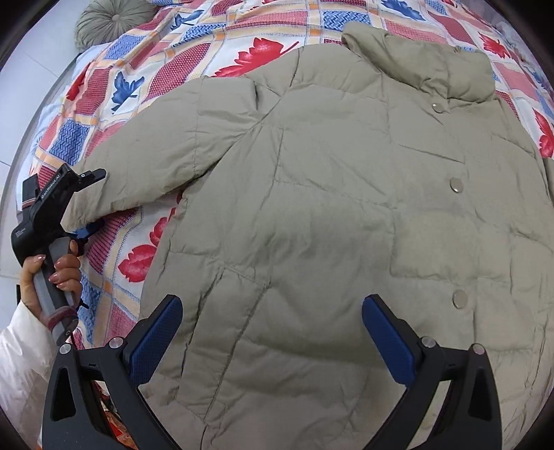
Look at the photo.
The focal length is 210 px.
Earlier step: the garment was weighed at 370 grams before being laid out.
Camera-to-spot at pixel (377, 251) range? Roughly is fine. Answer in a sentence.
The spot at pixel (377, 251) is at a depth of 5 in.
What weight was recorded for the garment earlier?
The garment was recorded at 370 grams.
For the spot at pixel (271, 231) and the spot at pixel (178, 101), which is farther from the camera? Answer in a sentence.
For the spot at pixel (271, 231) versus the spot at pixel (178, 101), the deeper object is the spot at pixel (178, 101).
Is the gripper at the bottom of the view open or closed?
Open
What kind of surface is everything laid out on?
A colourful patterned fabric cover
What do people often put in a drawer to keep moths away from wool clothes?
Cedar blocks or lavender
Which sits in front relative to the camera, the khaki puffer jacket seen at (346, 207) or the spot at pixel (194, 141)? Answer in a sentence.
Between the khaki puffer jacket seen at (346, 207) and the spot at pixel (194, 141), the one more in the foreground is the khaki puffer jacket seen at (346, 207).
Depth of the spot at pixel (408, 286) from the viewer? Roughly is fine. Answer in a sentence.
Along the camera's viewing axis, the spot at pixel (408, 286) is 5 in out.
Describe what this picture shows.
A khaki jacket is spread out on a cloth with red leaves and blue patterns, with black gripper fingers at the bottom and a hand holding a black device at the left.
